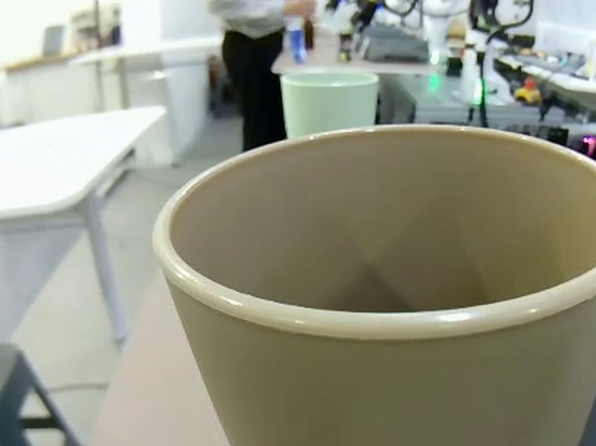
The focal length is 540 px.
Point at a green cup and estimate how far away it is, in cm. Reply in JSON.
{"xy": [323, 100], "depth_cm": 42.9}
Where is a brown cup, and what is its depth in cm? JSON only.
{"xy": [398, 295], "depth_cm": 13.3}
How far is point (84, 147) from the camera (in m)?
0.892
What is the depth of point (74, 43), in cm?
335.2
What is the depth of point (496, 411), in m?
0.065
